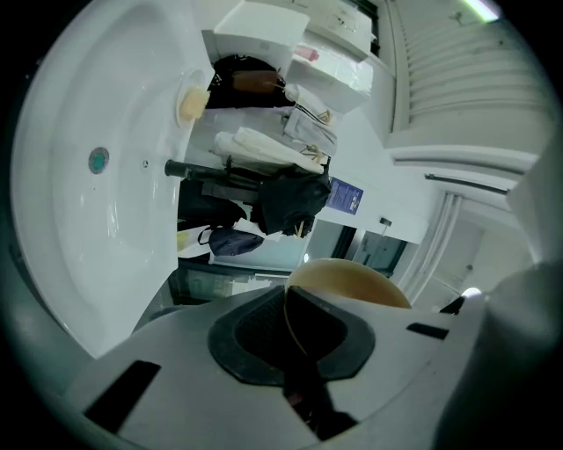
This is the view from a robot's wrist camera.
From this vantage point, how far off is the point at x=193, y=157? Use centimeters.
89.3
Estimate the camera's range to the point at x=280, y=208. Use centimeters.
76.5
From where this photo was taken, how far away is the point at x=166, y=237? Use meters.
0.328
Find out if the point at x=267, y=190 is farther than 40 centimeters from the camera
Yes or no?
Yes
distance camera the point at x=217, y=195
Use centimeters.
71.2
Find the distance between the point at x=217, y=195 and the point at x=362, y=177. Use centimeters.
141.1
